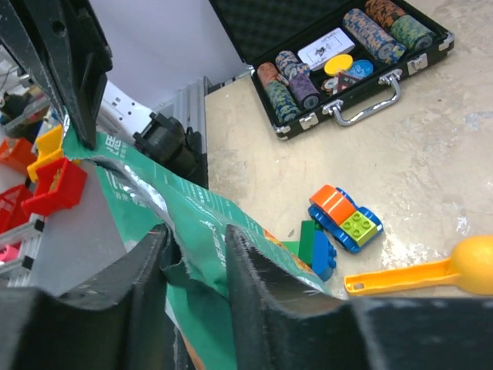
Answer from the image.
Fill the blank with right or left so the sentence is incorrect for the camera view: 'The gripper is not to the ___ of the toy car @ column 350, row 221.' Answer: Left
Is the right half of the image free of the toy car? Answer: No
